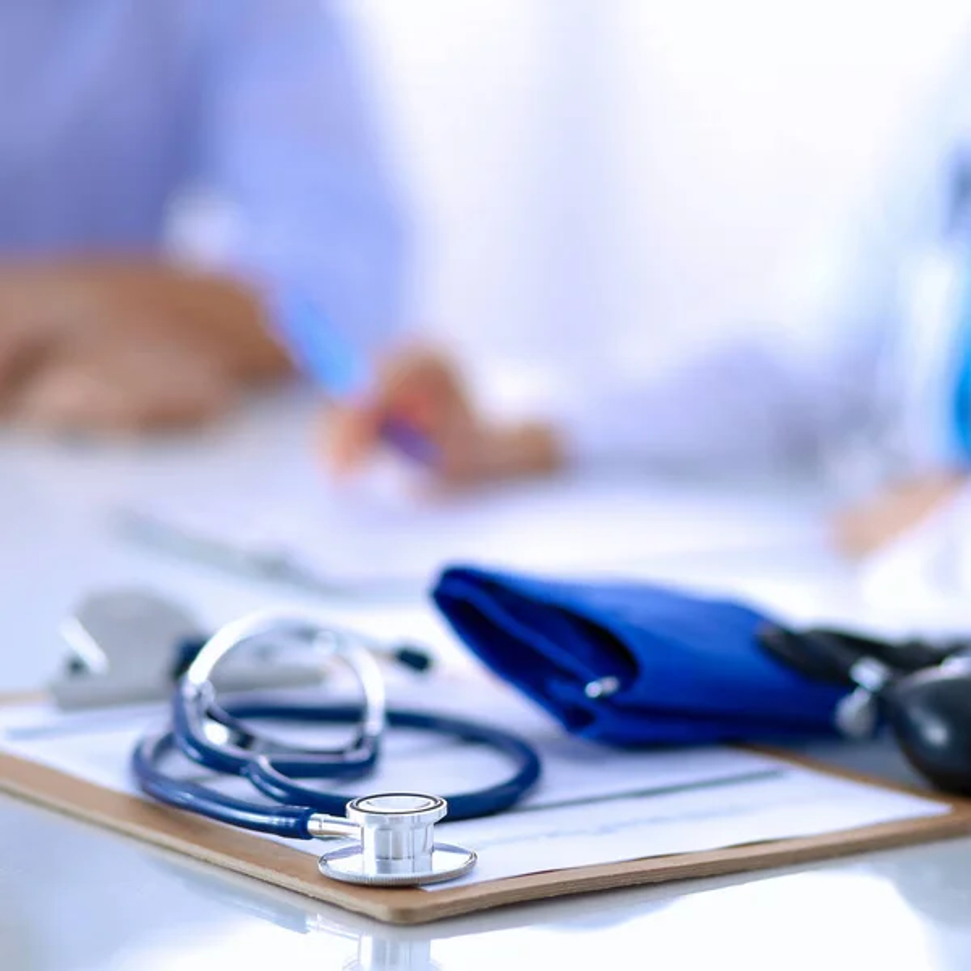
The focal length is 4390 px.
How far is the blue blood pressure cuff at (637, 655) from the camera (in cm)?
145.1
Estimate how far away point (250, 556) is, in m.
2.14
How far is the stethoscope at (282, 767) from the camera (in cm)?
134.9
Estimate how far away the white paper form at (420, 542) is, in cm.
244.7
